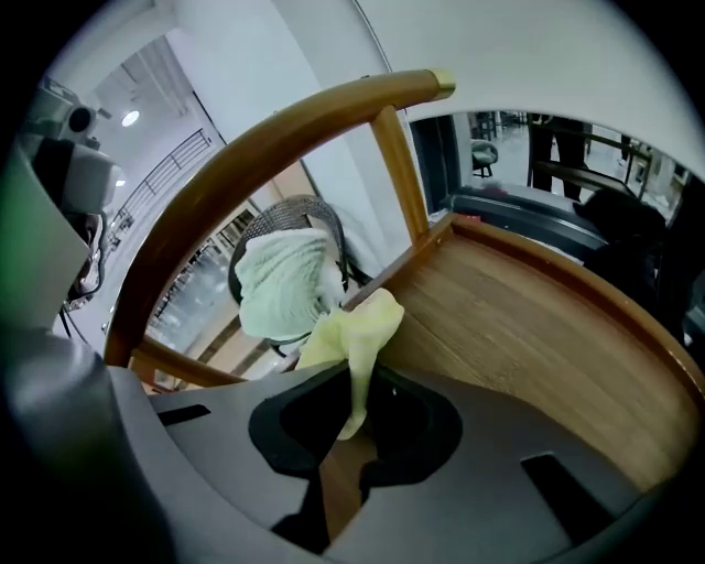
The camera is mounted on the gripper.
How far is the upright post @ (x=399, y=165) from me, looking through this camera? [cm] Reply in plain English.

The upright post @ (x=399, y=165) appears at a camera distance of 10.3 centimetres.

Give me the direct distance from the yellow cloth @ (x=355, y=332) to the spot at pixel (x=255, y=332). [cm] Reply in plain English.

Between the yellow cloth @ (x=355, y=332) and the spot at pixel (x=255, y=332), the distance is 53.9 centimetres.

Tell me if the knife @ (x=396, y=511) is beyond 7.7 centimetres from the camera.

I can't see the knife here.

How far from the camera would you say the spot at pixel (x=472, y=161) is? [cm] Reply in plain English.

The spot at pixel (x=472, y=161) appears at a camera distance of 67.0 centimetres.

